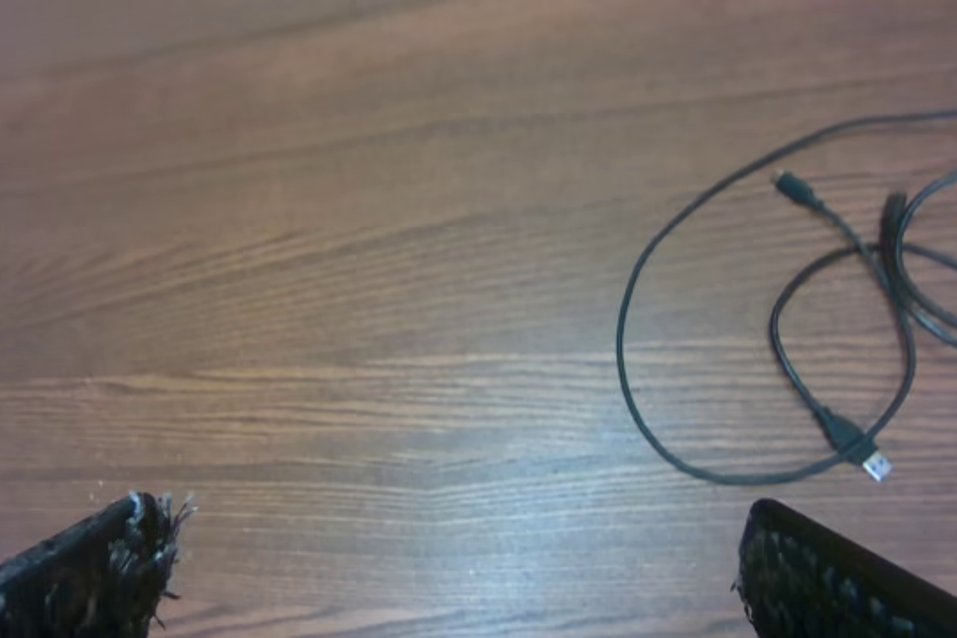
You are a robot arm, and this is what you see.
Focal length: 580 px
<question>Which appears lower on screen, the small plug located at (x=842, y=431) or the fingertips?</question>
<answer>The fingertips</answer>
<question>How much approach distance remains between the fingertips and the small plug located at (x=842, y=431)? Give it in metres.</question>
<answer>Around 0.21 m</answer>
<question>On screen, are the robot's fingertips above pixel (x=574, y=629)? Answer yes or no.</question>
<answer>Yes</answer>
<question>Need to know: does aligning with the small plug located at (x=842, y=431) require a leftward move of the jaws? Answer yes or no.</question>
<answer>No</answer>
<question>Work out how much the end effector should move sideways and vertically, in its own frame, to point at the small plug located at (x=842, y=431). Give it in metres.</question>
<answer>Right: 0.22 m, down: 0.13 m</answer>
